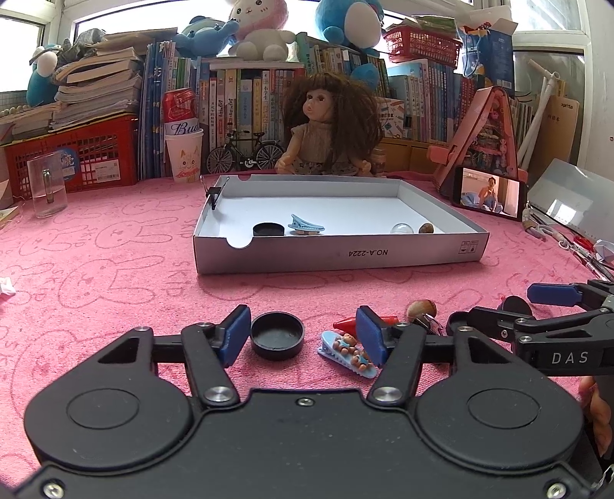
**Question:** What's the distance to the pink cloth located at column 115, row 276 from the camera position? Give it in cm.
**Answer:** 21.7 cm, roughly.

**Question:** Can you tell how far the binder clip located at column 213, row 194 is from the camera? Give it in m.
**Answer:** 0.325 m or so.

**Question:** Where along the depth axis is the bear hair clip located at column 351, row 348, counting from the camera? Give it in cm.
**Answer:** Looks like 15.4 cm.

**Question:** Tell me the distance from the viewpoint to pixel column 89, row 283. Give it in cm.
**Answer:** I'd estimate 20.1 cm.

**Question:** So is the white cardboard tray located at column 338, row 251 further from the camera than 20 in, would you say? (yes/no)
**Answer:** No.

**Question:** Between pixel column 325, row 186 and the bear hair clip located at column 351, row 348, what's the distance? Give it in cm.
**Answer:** Approximately 33.5 cm.

